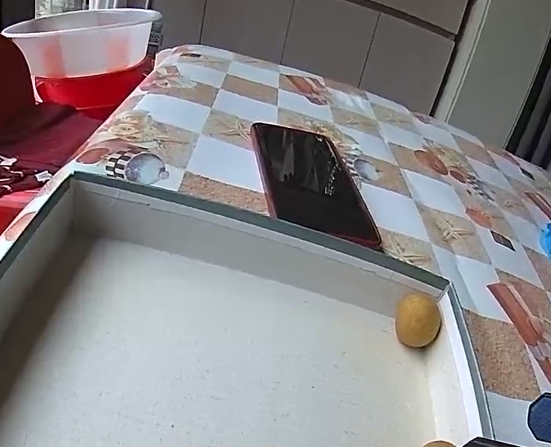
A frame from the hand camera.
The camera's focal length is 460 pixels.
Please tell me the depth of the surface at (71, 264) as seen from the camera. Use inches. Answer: 8.3 inches
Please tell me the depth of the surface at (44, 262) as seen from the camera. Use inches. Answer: 7.8 inches
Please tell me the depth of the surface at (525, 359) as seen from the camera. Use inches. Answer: 10.7 inches
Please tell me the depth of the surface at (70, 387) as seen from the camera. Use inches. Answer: 6.1 inches
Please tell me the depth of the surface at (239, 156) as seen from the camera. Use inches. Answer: 14.4 inches
